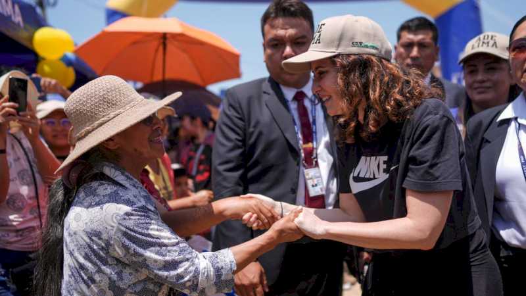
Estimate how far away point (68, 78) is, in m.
6.613
